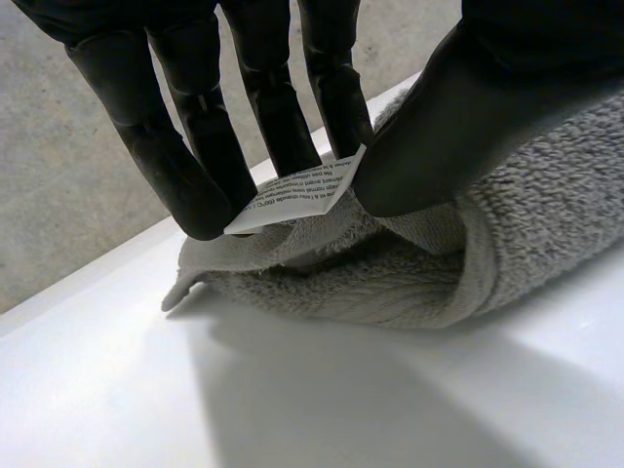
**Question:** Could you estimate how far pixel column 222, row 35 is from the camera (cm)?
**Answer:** roughly 57.2 centimeters

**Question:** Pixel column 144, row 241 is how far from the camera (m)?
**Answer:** roughly 0.504 meters

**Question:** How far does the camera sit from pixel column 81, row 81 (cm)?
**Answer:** roughly 51.0 centimeters

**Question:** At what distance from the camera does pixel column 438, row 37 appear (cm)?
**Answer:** roughly 72.9 centimeters

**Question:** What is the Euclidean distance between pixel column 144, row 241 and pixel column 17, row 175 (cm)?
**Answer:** roughly 19.0 centimeters

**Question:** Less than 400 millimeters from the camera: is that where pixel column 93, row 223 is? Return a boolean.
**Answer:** false

